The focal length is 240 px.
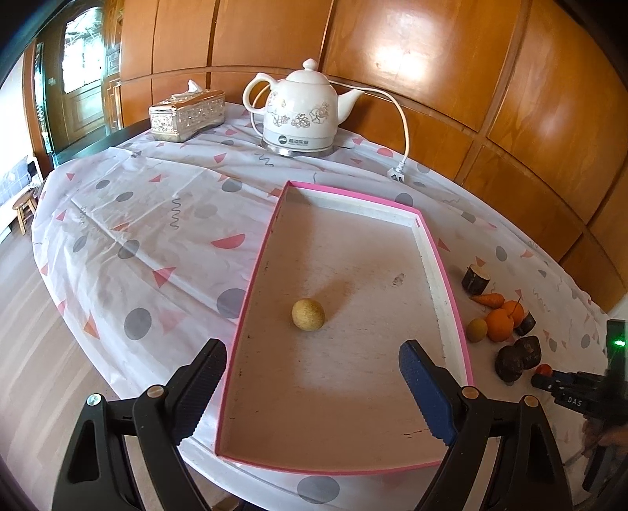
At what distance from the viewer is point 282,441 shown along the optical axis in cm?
13.7

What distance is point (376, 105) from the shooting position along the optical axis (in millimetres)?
424

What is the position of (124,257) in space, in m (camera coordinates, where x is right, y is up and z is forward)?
(-0.211, 0.019, 0.210)

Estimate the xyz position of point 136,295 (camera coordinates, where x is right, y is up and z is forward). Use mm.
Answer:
(-169, -20, 187)

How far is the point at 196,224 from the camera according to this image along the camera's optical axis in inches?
10.37

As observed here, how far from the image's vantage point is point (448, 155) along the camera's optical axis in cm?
42.4

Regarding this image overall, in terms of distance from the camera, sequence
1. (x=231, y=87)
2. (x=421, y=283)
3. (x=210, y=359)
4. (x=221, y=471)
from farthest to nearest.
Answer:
(x=231, y=87) → (x=421, y=283) → (x=221, y=471) → (x=210, y=359)

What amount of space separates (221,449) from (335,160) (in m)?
0.474

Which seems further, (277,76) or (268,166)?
(277,76)

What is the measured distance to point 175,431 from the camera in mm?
55

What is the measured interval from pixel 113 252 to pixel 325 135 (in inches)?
15.78

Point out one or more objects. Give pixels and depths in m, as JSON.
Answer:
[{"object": "white teapot", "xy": [300, 112], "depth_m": 0.356}, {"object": "silver tissue box", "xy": [187, 114], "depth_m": 0.400}, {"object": "pink-rimmed tray", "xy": [439, 275], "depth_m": 0.238}]

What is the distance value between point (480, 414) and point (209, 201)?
340 mm

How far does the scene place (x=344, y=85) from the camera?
42.2 centimetres

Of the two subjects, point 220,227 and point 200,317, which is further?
point 220,227

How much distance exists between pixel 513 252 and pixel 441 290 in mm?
289

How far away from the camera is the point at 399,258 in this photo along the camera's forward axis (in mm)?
277

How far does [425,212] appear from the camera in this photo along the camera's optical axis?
14.02 inches
